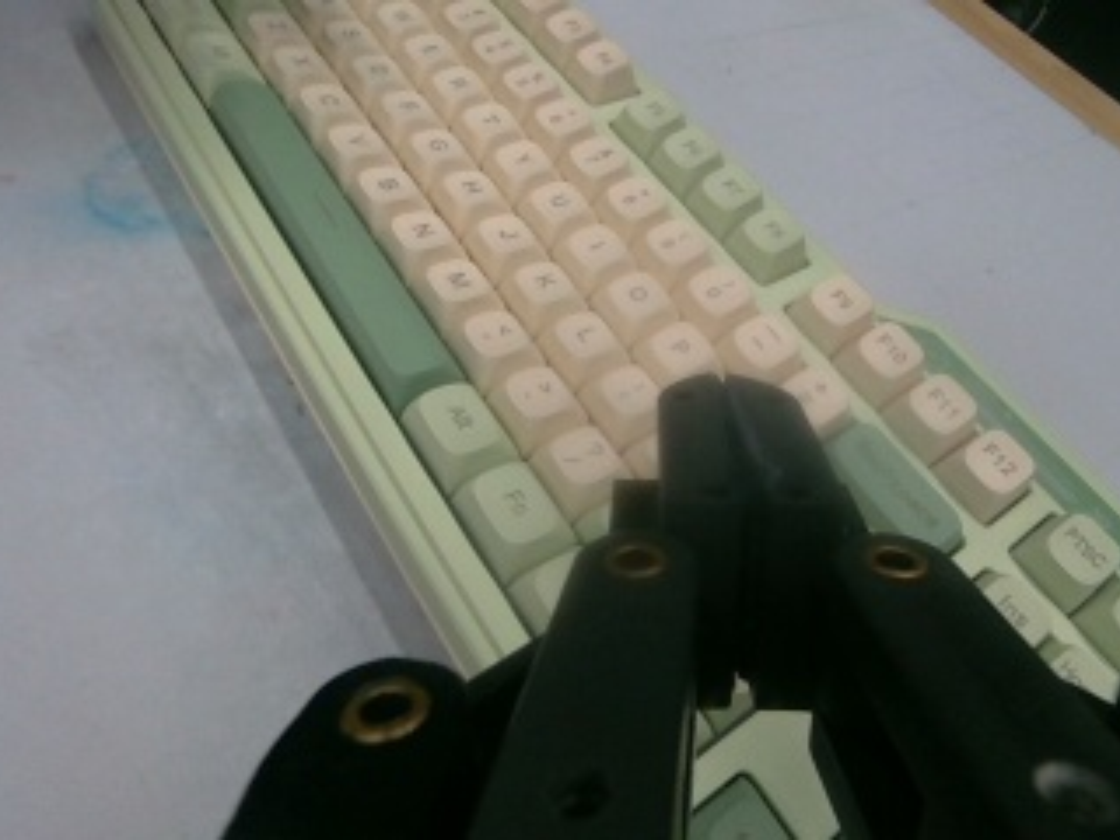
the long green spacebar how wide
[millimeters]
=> 18mm
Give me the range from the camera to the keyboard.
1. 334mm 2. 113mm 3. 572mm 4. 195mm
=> 4.
